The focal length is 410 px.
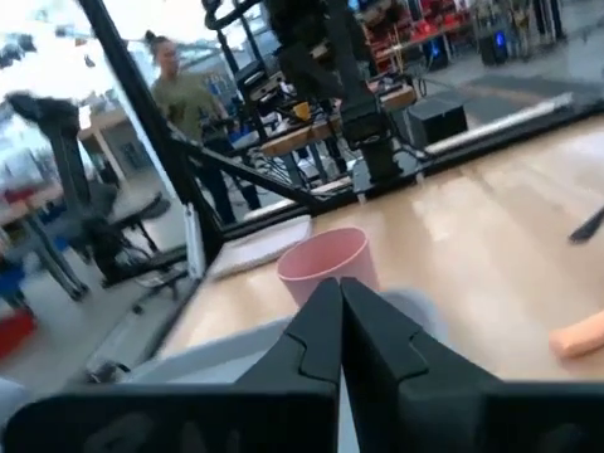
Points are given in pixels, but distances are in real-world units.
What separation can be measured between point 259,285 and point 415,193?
0.299 meters

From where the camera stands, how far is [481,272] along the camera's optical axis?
0.413 meters

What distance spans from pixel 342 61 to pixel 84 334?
3.307m

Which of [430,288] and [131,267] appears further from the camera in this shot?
[131,267]

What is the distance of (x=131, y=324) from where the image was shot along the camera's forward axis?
2.921 m

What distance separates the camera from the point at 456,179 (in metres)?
0.663

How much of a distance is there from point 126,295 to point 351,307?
149.34 inches

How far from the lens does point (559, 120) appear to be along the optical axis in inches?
26.64

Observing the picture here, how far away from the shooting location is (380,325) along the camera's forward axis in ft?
0.246

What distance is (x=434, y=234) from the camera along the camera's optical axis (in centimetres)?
52.8

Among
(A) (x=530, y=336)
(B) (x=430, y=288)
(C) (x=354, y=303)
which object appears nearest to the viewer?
(C) (x=354, y=303)

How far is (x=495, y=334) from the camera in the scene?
333 mm

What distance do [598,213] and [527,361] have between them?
0.723 feet

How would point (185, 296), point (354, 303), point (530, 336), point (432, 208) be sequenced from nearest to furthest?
point (354, 303) → point (530, 336) → point (432, 208) → point (185, 296)

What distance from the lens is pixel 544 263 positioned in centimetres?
38.5

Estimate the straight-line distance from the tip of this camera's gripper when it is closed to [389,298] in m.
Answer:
0.305

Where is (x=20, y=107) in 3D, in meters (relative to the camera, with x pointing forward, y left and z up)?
(0.760, 0.528, 0.223)

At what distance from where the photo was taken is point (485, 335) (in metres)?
0.336

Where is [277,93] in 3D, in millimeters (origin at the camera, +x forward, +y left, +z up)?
(435, 26, 142)

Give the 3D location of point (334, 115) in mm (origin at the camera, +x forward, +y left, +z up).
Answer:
(2041, -162, 560)

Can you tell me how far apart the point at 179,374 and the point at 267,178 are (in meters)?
0.413

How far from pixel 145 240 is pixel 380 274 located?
303.3 cm

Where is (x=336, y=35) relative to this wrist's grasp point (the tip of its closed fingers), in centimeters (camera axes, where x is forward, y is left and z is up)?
(28.4, -2.2, 20.4)

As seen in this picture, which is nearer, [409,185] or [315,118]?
[409,185]

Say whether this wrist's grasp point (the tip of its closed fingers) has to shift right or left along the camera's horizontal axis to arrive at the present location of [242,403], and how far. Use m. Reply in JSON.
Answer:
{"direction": "left", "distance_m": 0.016}

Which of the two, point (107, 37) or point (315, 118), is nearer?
point (107, 37)

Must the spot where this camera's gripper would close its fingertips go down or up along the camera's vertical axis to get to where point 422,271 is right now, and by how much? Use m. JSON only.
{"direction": "down", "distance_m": 0.033}
